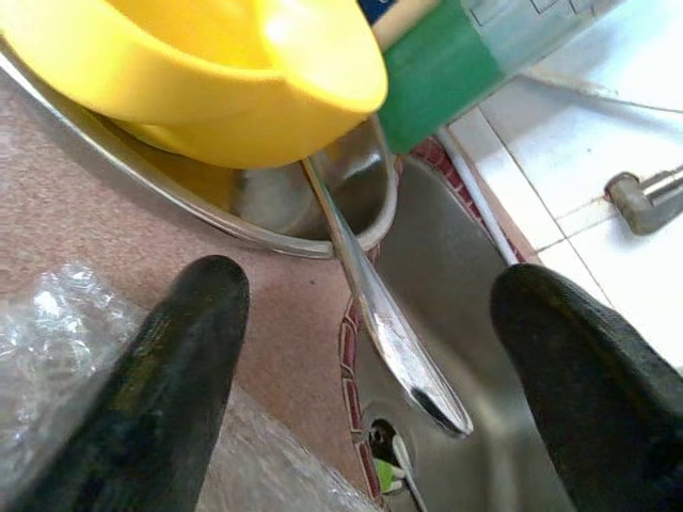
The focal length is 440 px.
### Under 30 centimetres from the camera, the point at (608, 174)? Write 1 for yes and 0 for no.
0

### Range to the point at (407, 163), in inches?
Around 14.1 inches

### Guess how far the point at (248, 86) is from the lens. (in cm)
Around 8.8 centimetres

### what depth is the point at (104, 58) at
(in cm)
Around 7.8 centimetres

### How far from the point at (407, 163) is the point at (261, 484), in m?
Around 0.301 metres

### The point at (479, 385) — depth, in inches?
Around 20.8 inches

